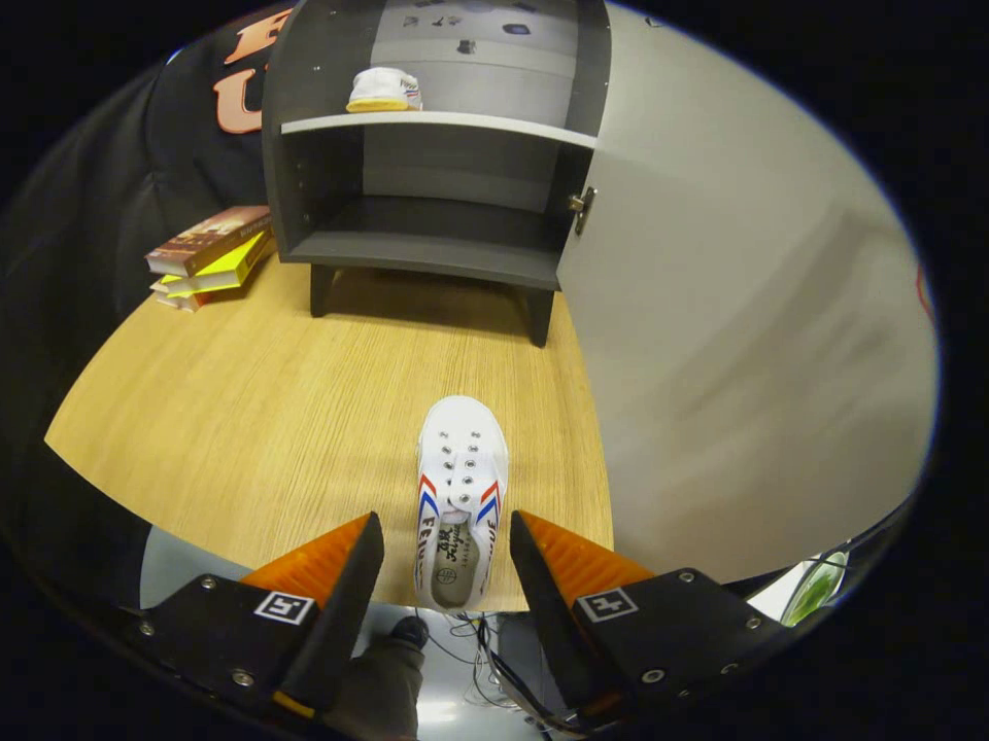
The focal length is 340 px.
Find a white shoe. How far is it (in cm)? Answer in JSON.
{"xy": [461, 484], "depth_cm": 26.2}
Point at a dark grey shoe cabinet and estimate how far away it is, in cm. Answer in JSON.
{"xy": [430, 154], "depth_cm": 47.2}
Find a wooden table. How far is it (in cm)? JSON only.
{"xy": [244, 412], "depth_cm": 34.1}
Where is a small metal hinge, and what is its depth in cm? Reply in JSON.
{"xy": [582, 206], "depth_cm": 26.6}
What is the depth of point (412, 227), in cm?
41.9
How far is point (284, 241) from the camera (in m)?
0.326
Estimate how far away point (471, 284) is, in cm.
51.3
